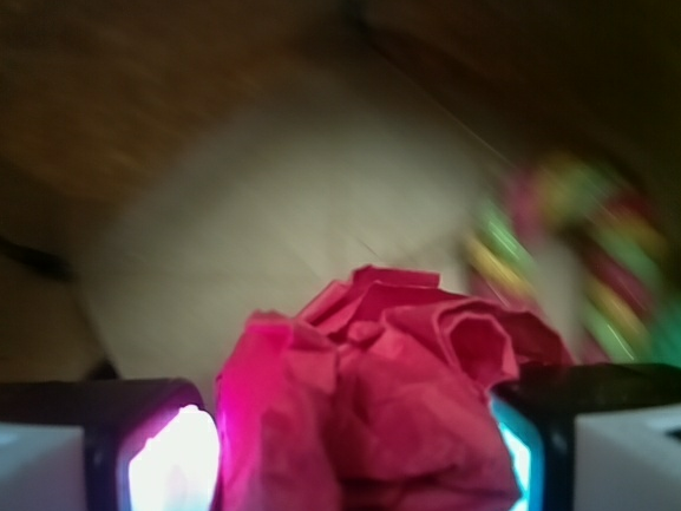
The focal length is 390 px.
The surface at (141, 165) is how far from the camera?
15.2 cm.
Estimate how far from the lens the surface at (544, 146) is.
12.8 cm.
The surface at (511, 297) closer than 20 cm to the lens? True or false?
True.
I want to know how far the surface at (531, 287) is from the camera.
11.9 cm.
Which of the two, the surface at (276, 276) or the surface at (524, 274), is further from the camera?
The surface at (276, 276).
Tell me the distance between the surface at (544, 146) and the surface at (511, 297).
5.1 cm.
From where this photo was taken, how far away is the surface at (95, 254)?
15.0 cm.
